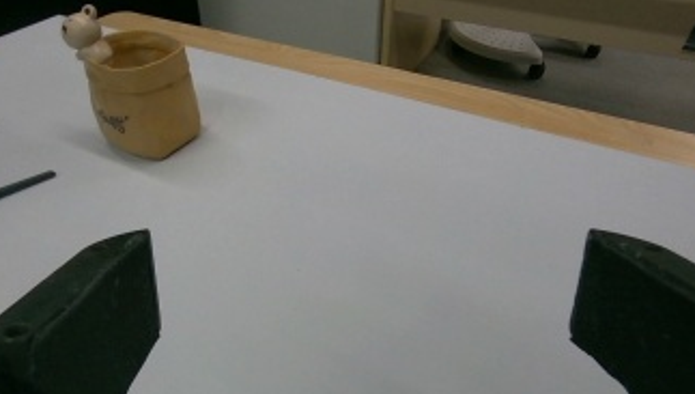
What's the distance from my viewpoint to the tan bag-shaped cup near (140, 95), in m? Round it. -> 0.33
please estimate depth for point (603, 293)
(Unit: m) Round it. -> 0.09
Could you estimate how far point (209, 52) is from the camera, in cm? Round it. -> 52
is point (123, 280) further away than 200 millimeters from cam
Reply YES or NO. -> NO.
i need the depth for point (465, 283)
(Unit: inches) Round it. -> 11
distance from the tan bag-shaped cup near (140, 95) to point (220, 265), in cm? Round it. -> 14
